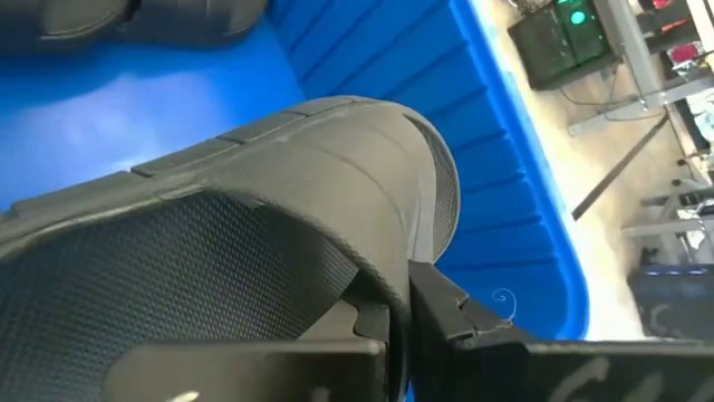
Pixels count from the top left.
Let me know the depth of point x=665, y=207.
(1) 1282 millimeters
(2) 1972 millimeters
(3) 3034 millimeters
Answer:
3
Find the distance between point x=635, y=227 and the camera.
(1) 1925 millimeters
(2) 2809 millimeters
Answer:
2
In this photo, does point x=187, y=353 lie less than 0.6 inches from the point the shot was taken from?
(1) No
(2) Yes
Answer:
1
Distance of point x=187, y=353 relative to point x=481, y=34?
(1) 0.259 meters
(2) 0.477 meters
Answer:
1
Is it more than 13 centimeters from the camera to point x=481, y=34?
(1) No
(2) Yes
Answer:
2
